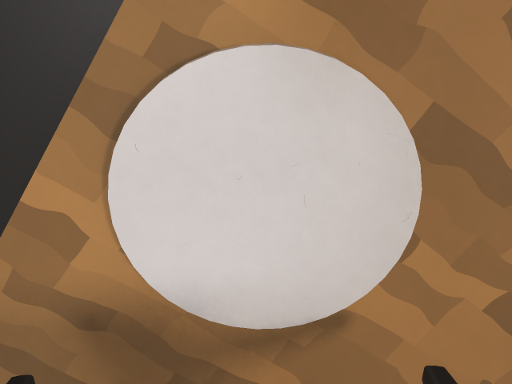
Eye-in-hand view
The coaster at x=264, y=186 is located five centimetres from the end effector's fingertips.
The separation between the fingertips and the spot at x=382, y=240 measures six centimetres.
The Euclidean distance from the gripper fingertips to the spot at x=373, y=122 is eight centimetres.
On the wrist cam picture, the spot at x=82, y=131 is away from where the fingers aim, vertically, by six centimetres up.
Measured against the claw, the spot at x=82, y=131 lies left.
